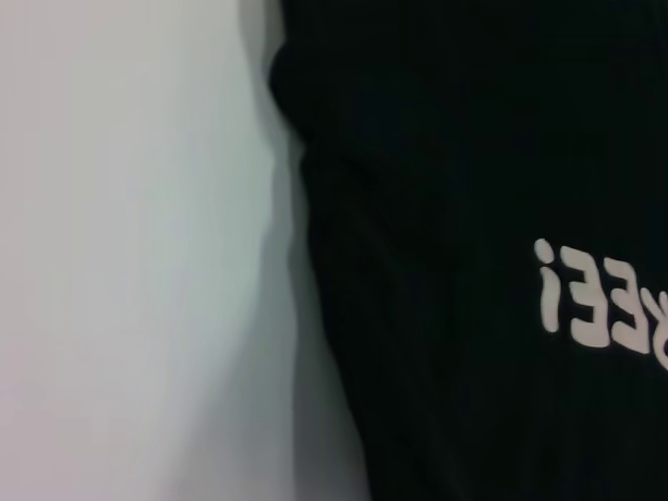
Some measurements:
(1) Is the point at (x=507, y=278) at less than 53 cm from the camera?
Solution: yep
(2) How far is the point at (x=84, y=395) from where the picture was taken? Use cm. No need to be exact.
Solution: 19 cm
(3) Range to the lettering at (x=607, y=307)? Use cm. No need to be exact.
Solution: 37 cm
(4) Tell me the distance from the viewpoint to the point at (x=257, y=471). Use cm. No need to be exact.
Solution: 21 cm
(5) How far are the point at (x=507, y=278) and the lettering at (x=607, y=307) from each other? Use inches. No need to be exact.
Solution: 3 in
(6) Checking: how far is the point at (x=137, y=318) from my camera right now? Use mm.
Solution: 202 mm
